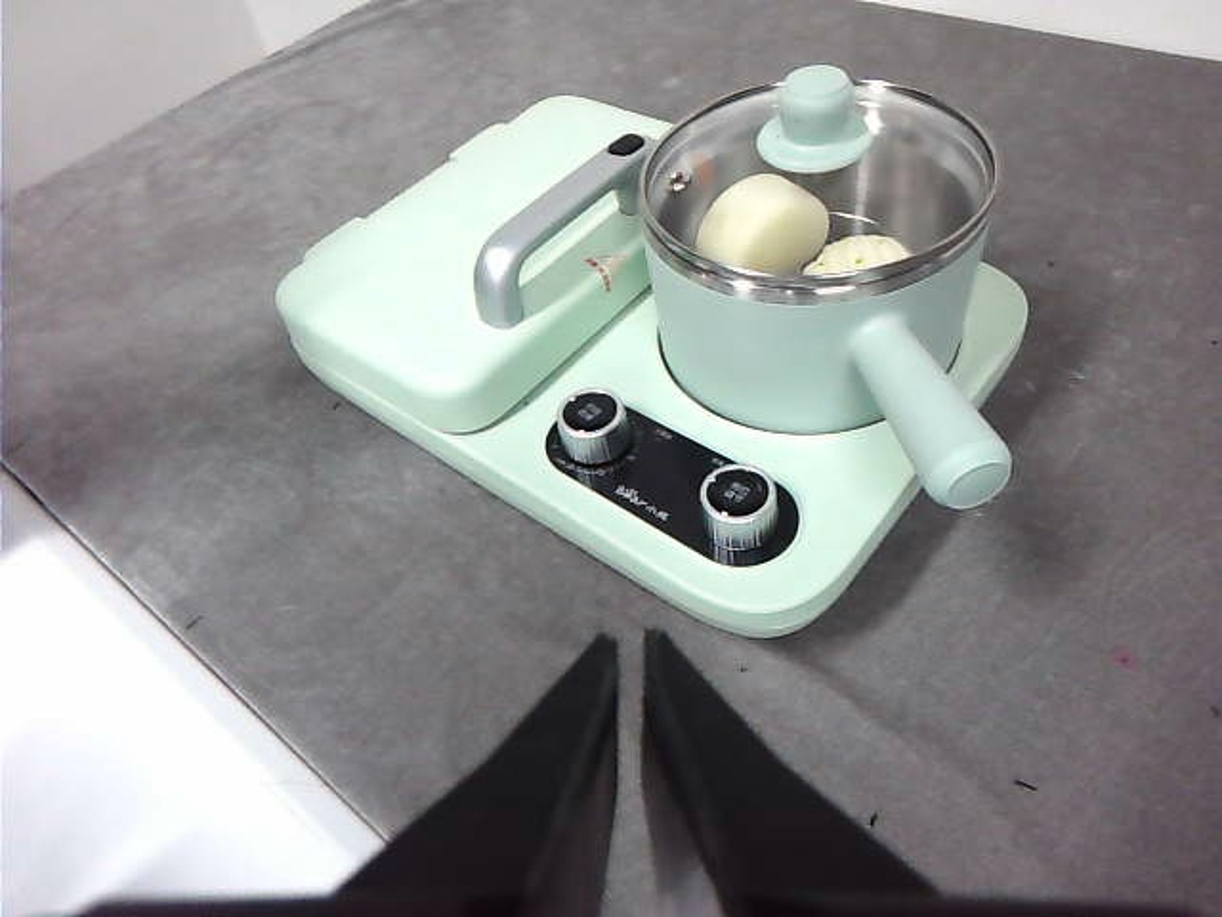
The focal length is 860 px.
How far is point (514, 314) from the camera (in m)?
0.432
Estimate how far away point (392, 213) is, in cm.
51.5
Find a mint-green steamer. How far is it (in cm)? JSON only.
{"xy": [814, 335], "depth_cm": 35.8}
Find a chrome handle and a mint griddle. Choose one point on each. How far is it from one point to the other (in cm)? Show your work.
Chrome handle: pixel (543, 226), depth ≈ 42.6 cm
Mint griddle: pixel (449, 287), depth ≈ 46.0 cm
Difference across the image ≈ 5.8 cm
Depth difference = 46.0 − 42.6 = 3.4 cm
Straight-line distance = √(difference across the image² + depth difference²) = √(5.8² + 3.4²) = 6.7 cm
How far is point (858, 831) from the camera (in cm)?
7.3
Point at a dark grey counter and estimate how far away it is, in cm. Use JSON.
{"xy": [230, 438], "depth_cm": 53.6}
